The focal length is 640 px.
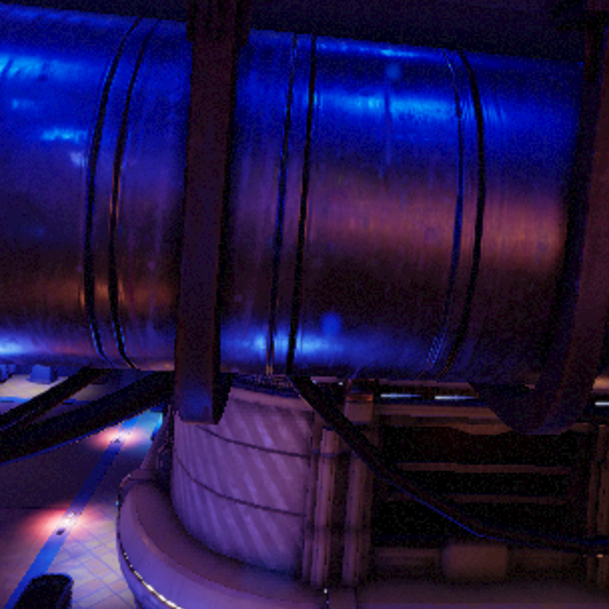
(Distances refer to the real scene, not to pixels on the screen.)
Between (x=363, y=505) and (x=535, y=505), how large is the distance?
10.6 feet

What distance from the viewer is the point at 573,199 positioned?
2458 millimetres

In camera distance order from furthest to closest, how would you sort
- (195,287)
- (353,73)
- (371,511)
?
(371,511), (353,73), (195,287)

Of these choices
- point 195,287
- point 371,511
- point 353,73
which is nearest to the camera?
point 195,287

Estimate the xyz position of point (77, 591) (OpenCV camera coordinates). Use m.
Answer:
(-5.78, 7.18, 19.20)

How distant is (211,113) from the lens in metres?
2.25

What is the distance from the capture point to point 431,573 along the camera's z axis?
1202 centimetres

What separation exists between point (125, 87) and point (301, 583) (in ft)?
34.9

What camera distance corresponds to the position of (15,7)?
2.81 m

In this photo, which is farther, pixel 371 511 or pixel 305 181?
pixel 371 511

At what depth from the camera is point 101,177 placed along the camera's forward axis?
2.47 meters

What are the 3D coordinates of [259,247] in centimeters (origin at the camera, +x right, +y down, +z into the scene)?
(-17, -24, 254)

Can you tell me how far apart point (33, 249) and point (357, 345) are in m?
1.35

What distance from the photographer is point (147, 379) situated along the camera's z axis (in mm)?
4461

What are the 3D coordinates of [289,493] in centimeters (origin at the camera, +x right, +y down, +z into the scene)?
(-18, 305, 1174)

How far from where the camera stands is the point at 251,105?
8.23ft

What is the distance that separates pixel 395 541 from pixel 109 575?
1084 centimetres

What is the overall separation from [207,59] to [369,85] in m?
0.75

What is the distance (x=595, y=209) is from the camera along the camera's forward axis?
236cm

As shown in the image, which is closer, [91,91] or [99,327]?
[91,91]

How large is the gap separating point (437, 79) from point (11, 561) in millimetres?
21142

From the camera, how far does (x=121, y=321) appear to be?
9.01 feet

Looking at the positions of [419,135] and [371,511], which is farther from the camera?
[371,511]
